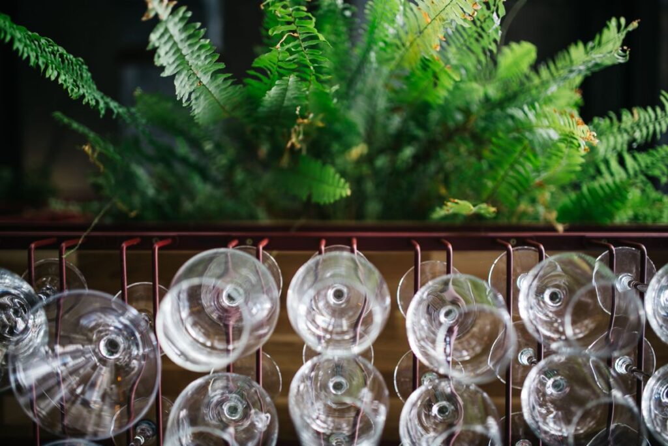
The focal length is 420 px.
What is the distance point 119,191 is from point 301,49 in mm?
502

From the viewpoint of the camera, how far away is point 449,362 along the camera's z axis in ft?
1.61

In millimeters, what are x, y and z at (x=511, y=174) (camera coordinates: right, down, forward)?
(290, -80, 694)

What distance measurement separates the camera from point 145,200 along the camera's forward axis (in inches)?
35.0

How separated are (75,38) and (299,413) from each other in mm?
2250

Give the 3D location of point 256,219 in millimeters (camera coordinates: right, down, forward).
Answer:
(-176, -7, 956)

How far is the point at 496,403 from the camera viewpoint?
2.30 feet

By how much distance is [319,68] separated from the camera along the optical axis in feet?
1.85

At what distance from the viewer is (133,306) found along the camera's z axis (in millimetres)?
597

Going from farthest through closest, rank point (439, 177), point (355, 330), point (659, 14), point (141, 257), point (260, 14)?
1. point (260, 14)
2. point (659, 14)
3. point (439, 177)
4. point (141, 257)
5. point (355, 330)

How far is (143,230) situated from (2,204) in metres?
1.03

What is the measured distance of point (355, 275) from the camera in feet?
1.65

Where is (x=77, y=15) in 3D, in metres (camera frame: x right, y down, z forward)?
(-1.24, -1.00, 2.05)

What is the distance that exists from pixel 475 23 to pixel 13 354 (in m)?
0.77

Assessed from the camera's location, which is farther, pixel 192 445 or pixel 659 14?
pixel 659 14

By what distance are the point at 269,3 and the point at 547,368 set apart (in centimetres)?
55

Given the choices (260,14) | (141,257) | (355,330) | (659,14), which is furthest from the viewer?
(260,14)

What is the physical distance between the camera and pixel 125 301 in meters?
0.57

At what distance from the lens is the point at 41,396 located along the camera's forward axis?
1.65 feet

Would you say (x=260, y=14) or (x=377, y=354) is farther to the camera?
(x=260, y=14)

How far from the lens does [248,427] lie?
51 cm

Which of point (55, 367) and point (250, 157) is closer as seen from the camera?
point (55, 367)

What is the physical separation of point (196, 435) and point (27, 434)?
41 cm
